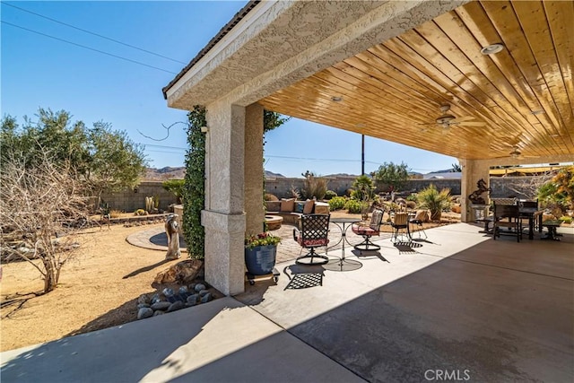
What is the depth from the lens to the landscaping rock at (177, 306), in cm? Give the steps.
Opposite edges: (167, 309), (185, 304)
Real size parallel to the image plane ≈ 22.2 cm
Size in the image = √((185 - 167)² + (309 - 304)²) = 19 px
Focal length ≈ 270 px
Distance = focal length × real size / size in the image = 270 × 22.2 / 19 = 315.5 cm
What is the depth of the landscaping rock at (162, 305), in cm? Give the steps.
Opposite edges: (151, 306), (170, 305)
Real size parallel to the image plane ≈ 23.4 cm
Size in the image = √((170 - 151)² + (306 - 305)²) = 19 px
Distance = focal length × real size / size in the image = 270 × 23.4 / 19 = 332.5 cm
